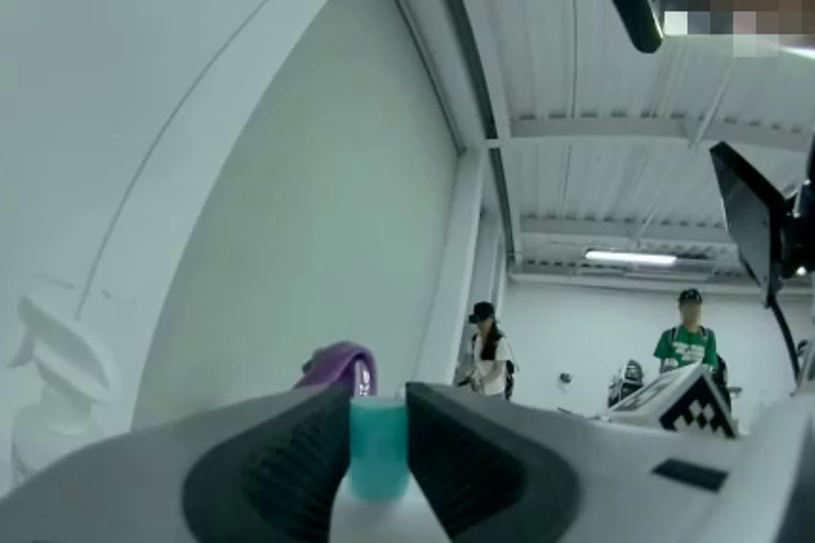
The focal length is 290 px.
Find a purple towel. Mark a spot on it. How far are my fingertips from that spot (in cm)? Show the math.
Where the fingertips would meet: at (398, 374), depth ≈ 11.0 cm
Purple towel: at (341, 361), depth ≈ 39.5 cm
Ahead = object depth - fingertip depth = 39.5 - 11.0 = 28.5 cm
Right of the fingertips ≈ -6.1 cm
Down from the fingertips ≈ 11.7 cm
Distance = √(ahead² + right² + down²) = √(28.5² + (-6.1)² + 11.7²) = 31.4 cm
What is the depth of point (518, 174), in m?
2.672
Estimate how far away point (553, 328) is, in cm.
411.8
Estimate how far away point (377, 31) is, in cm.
102.9
